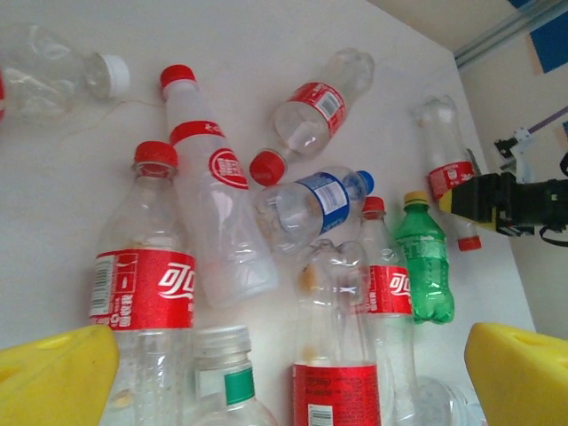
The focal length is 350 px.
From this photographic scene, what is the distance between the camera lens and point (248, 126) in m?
0.36

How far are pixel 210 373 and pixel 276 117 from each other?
0.24 m

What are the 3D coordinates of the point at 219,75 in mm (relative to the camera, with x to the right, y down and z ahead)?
(-66, -139, 353)

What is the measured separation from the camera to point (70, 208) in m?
0.24

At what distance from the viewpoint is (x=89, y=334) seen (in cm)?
8.5

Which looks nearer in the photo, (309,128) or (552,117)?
(309,128)

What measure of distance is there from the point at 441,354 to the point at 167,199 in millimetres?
401

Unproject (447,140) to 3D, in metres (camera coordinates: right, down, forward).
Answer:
(0.261, -0.115, 0.554)

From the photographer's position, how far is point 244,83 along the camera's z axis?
1.214 ft

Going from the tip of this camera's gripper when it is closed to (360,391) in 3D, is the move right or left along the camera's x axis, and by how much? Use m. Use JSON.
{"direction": "right", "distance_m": 0.056}

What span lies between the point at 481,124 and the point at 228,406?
2.659 feet

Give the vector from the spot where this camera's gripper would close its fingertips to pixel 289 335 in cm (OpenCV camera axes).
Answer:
(0.3, 7.8, 22.6)

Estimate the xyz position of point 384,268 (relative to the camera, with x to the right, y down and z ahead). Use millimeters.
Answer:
(98, 55, 342)

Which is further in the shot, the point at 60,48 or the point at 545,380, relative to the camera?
the point at 60,48

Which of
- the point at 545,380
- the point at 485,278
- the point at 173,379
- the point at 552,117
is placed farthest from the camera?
the point at 552,117

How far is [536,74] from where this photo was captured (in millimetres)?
707

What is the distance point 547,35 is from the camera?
2.282ft

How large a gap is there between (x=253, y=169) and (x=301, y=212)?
0.06m

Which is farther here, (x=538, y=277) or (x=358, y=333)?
(x=538, y=277)

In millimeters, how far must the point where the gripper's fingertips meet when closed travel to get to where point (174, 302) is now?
133

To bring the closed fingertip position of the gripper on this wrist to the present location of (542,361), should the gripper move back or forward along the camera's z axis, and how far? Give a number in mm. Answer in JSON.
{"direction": "back", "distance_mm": 25}

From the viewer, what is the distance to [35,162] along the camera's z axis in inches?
9.23

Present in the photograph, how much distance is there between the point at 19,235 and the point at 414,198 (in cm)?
40.3

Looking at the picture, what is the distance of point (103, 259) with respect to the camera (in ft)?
0.68

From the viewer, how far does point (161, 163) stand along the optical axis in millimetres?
246

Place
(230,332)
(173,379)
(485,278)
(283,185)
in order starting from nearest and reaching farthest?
(173,379) → (230,332) → (283,185) → (485,278)

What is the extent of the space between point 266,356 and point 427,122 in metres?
0.46
